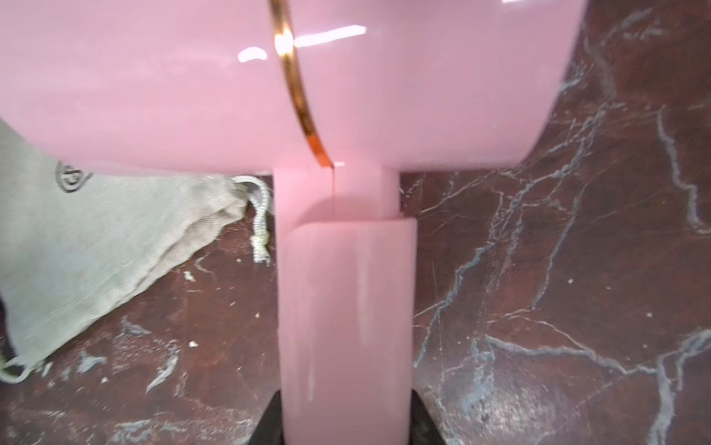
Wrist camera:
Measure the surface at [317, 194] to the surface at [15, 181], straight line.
~296 mm
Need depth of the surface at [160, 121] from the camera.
~58 mm
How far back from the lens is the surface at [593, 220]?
~155 mm
